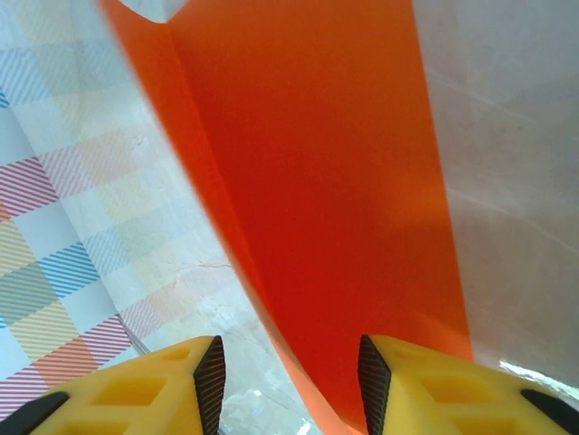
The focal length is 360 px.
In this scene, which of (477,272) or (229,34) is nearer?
(477,272)

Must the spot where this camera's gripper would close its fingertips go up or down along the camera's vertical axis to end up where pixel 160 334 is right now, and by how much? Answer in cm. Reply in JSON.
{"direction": "down", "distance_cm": 11.0}

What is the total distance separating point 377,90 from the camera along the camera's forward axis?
79mm

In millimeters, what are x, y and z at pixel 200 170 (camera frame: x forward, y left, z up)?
(148, 35, 20)

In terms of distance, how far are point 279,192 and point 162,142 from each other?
89mm

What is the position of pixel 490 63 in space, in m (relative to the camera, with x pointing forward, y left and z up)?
(0.061, -0.036, 0.027)

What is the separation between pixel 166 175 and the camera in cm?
19.6

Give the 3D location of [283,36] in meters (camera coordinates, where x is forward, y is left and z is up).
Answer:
(0.092, 0.000, 0.047)

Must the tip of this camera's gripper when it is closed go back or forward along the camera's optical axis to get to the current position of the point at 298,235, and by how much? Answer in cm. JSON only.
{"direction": "forward", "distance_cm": 3.2}

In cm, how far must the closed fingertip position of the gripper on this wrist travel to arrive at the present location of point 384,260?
3.6

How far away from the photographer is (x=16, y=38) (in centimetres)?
32.0

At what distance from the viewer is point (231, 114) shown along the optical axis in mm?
123

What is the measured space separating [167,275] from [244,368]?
0.326 feet

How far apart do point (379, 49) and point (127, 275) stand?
0.433m

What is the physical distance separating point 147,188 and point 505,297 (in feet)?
0.681

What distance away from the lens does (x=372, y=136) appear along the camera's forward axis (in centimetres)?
8.5

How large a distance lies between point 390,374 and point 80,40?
0.235 meters

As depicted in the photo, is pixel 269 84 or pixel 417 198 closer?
pixel 417 198

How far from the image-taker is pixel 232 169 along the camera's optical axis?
138 millimetres

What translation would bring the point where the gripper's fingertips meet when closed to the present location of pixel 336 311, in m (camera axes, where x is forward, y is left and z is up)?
(0.034, -0.017, 0.002)

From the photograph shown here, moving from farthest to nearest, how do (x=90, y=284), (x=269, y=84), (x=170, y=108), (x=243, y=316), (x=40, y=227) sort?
(x=90, y=284), (x=40, y=227), (x=243, y=316), (x=170, y=108), (x=269, y=84)

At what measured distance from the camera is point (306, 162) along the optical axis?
0.106m

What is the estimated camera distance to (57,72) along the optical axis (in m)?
0.270

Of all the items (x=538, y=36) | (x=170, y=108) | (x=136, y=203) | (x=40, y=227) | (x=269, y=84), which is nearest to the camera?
(x=538, y=36)

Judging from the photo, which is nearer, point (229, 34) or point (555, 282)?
point (555, 282)

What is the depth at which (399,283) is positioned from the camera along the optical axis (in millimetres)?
99

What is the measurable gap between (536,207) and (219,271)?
0.529 ft
